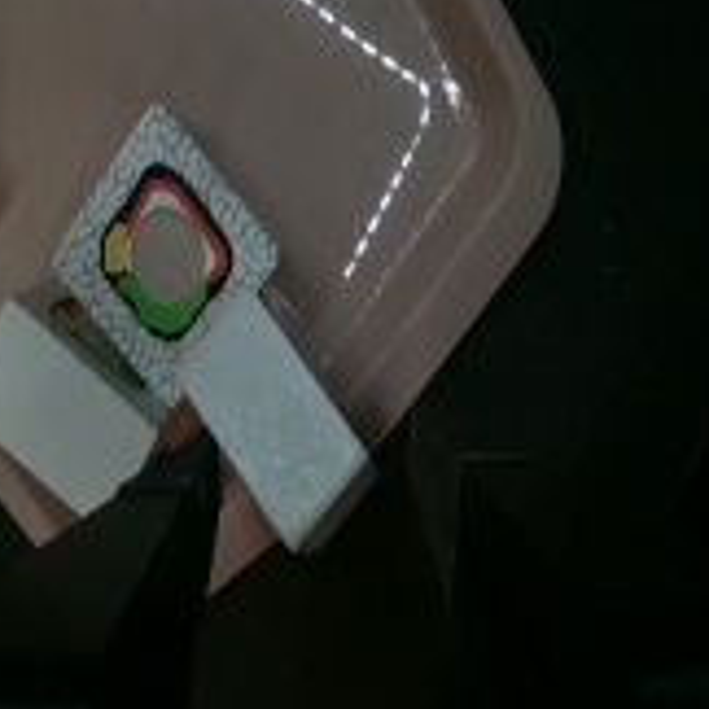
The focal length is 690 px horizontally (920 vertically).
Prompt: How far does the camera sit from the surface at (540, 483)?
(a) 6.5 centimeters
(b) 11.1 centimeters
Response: b

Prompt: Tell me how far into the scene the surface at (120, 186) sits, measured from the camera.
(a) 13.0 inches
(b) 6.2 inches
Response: b

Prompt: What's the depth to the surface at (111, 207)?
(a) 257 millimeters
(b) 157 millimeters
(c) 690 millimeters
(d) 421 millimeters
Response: b

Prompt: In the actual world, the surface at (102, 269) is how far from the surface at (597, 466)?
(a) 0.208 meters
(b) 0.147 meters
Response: b

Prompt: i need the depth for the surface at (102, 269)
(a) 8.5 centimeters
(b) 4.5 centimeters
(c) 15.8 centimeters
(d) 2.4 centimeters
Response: c

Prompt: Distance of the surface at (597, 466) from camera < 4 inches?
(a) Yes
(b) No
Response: b

